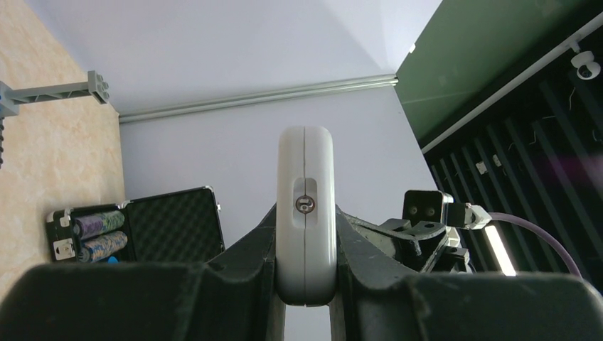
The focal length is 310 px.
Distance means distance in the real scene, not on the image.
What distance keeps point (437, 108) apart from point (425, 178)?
1.204 m

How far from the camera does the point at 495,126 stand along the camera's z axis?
2.149m

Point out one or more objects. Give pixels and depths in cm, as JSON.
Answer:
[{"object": "remote", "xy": [305, 214], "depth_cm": 8.7}]

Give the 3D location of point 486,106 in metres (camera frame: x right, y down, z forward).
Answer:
(1.158, -0.411, 1.967)

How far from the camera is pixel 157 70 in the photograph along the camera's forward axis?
2.652 feet

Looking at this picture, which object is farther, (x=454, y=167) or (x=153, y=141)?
(x=454, y=167)

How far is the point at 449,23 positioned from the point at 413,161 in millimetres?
708

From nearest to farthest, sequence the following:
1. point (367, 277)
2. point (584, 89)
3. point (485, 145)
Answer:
point (367, 277) → point (584, 89) → point (485, 145)

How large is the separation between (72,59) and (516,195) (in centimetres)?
248.3

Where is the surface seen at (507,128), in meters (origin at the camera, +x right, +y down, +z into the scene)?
(1.376, -0.290, 2.085)

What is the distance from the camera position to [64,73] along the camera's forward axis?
61.6 centimetres

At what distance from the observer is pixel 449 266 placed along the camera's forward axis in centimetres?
24.0

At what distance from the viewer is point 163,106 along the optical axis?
95.2 centimetres

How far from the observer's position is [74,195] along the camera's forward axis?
0.561m

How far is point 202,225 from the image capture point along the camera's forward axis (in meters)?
0.762

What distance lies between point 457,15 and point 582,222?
1345 mm

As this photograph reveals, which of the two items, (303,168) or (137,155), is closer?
(303,168)

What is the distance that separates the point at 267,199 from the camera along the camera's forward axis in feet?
3.059
